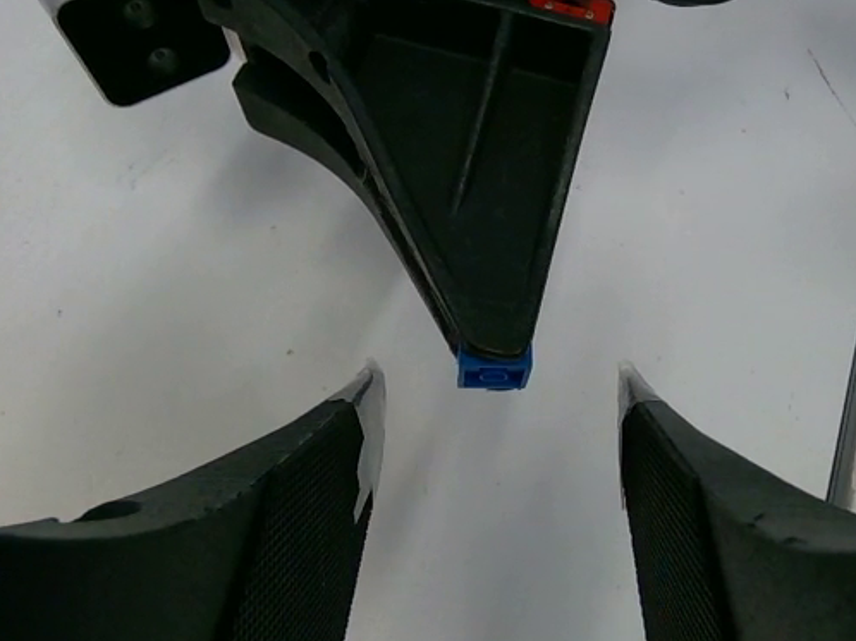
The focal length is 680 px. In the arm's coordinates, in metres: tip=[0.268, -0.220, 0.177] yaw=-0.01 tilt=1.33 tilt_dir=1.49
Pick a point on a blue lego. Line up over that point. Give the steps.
Blue lego: pixel (495, 370)
Spot straight below the gripper: (498, 390)
Error right in the picture ≈ -0.001 m
Error up in the picture ≈ 0.003 m
Picture right, in the arm's axes = (cos(yaw), sin(yaw)) = (cos(-0.01), sin(-0.01)) = (1.000, -0.010)
Picture up, in the arm's axes = (-sin(yaw), cos(yaw)) = (0.010, 1.000)
Move = error right × picture right + error up × picture up = -0.001 × (1.000, -0.010) + 0.003 × (0.010, 1.000) = (-0.001, 0.003) m
Target = tip + move = (0.268, -0.220) + (-0.001, 0.003) = (0.267, -0.217) m
Distance to move = √((-0.001)² + 0.003²) = 0.003 m
Lined up before moving (within 0.02 m)? 0.003 < 0.02, so yes
